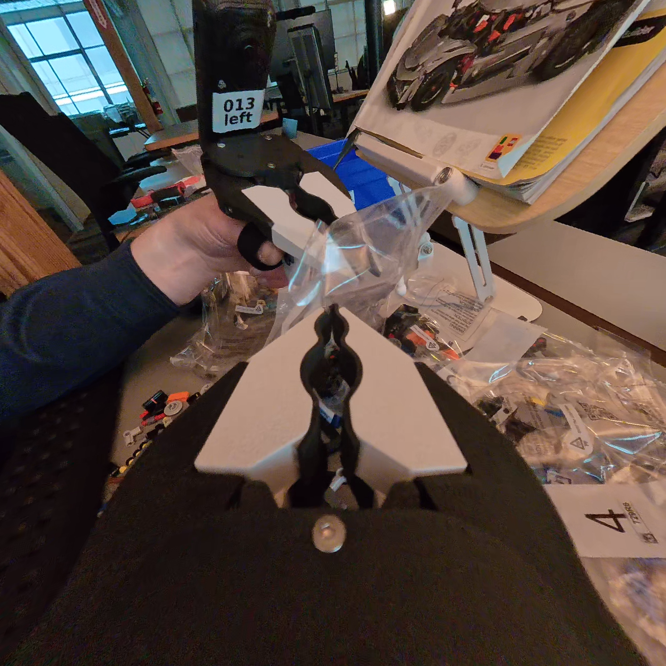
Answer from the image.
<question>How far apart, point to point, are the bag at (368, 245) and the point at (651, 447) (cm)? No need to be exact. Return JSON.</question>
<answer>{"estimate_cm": 22}</answer>
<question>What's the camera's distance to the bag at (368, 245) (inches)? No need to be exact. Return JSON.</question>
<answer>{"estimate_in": 6}</answer>
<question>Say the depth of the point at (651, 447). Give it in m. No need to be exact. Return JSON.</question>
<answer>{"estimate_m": 0.18}</answer>
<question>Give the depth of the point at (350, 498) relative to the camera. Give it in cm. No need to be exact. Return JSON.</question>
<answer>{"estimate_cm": 22}</answer>
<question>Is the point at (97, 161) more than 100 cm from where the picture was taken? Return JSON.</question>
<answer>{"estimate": true}</answer>
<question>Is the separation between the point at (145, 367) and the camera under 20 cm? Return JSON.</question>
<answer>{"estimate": false}</answer>
